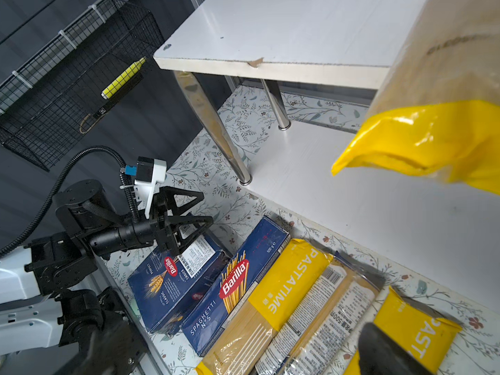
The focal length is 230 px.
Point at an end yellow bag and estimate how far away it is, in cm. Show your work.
Location: (259, 316)
Edges: (235, 309), (274, 335)
Size in the image = √((274 − 235)² + (335 − 309)²) = 47 px
Real size ≈ 8.2 cm
Depth = focal length × real size ÷ size in the image = 230 × 8.2 ÷ 47 = 40.1 cm
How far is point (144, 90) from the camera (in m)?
0.68
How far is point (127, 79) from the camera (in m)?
0.50
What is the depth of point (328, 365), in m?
0.36
